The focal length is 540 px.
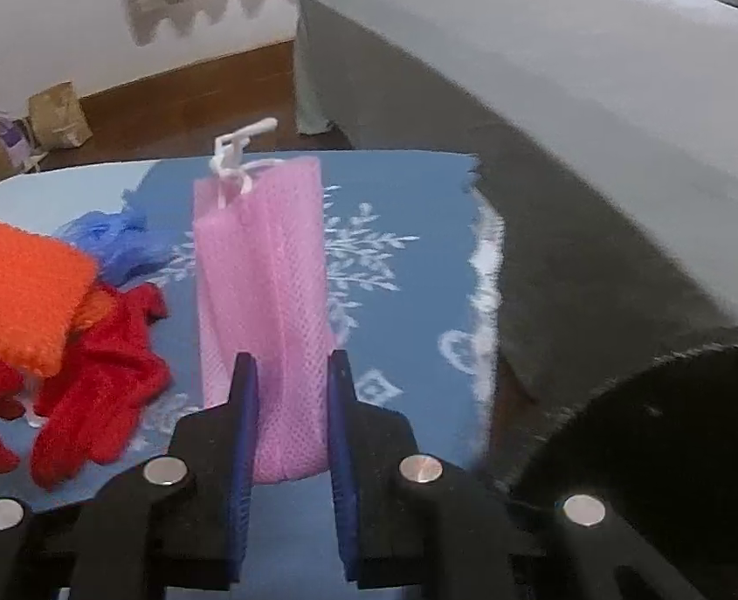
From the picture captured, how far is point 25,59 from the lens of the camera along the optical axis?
5.637ft

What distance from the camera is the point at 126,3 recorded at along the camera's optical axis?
1750 mm

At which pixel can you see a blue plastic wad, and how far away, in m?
[113,237], 0.376 m

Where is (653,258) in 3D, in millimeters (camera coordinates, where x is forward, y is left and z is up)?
(483, -287, 33)

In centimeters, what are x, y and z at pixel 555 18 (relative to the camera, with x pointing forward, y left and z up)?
(94.6, -40.4, 55.4)

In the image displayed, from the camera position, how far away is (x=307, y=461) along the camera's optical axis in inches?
4.82

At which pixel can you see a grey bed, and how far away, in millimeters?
[683, 88], 653 millimeters

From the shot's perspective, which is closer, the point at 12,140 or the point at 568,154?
the point at 568,154

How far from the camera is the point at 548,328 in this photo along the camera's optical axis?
2.399 ft

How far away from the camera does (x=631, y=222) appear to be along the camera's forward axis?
50.4cm

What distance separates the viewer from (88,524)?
0.204 ft

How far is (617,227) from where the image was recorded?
52.7cm

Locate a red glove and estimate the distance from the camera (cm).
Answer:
(105, 386), 29.0 cm

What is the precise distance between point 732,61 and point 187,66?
199.9cm

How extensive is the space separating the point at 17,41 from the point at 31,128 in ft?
1.289

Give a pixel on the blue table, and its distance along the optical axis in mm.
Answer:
(394,264), 381 mm

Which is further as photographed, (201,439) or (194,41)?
(194,41)

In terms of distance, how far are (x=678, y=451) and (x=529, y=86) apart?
594 millimetres

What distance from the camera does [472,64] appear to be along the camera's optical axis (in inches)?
32.31

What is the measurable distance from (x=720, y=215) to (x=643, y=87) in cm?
30.9

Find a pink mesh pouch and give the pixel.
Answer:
(266, 299)
